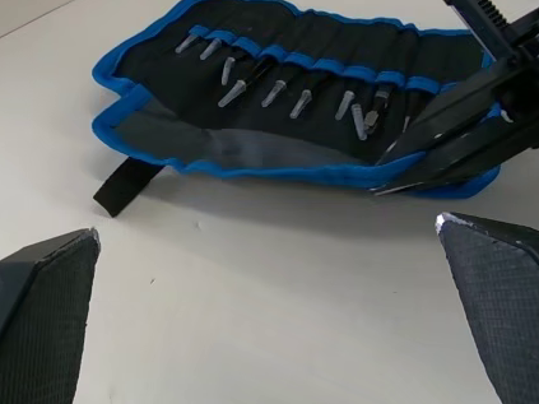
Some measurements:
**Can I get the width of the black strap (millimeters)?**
15 mm

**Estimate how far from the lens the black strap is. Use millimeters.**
230 mm

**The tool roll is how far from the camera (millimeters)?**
274 mm

